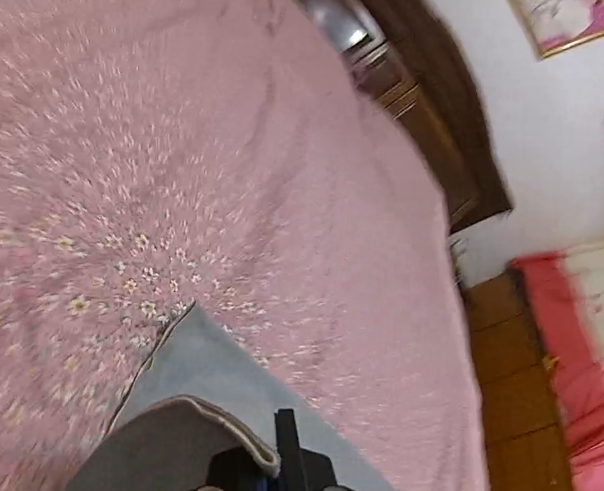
<question>How far from the camera would you say the surface at (x=584, y=413) is, in m? Just the number.</question>
<answer>1.56</answer>
<question>Where along the depth axis is the surface at (x=506, y=253), counting from the camera, in m? Just the number.</question>
<answer>2.28</answer>
<question>Looking at this photo, is the surface at (x=401, y=141) or the surface at (x=593, y=293) farther from where the picture was taken?</question>
<answer>surface at (x=593, y=293)</answer>
<question>Where along the depth axis is the surface at (x=590, y=391), counting from the camera, in m? Just the number.</question>
<answer>1.62</answer>
<question>From the viewpoint of this shot, is the surface at (x=575, y=167) under 2.7 m away? Yes or no?</question>
<answer>yes</answer>
<question>Work out how far the surface at (x=486, y=89) is from the camera's viewpoint. Use m. Just the number.</question>
<answer>1.71</answer>
